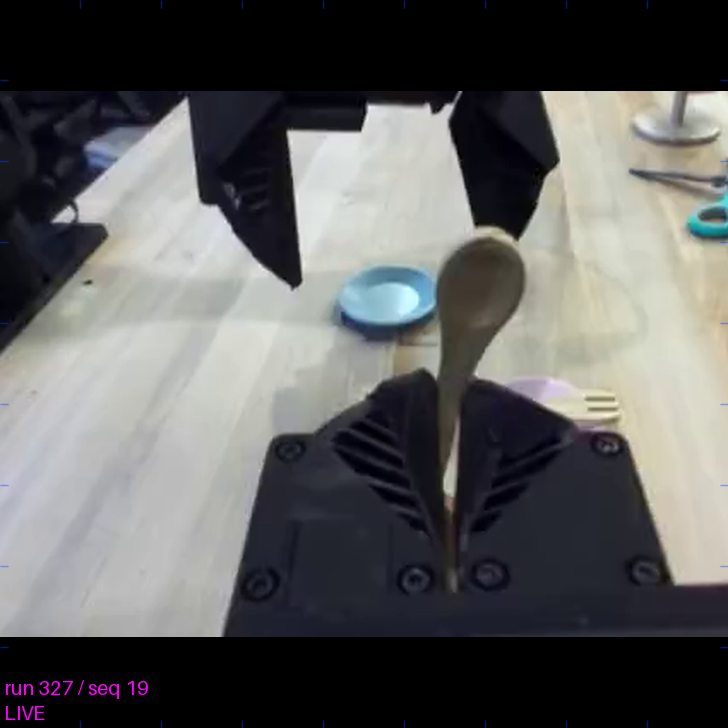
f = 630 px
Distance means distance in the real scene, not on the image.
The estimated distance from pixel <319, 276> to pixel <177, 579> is 27.6 cm.
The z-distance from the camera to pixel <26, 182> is 49.6 cm.
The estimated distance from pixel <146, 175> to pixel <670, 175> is 55.2 cm.
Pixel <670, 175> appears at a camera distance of 59.8 cm.
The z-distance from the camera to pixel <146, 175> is 71.0 cm.
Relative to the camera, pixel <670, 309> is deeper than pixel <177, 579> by 12.1 cm.
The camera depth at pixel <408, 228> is 58.1 cm.
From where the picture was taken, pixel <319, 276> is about 53.2 cm away.
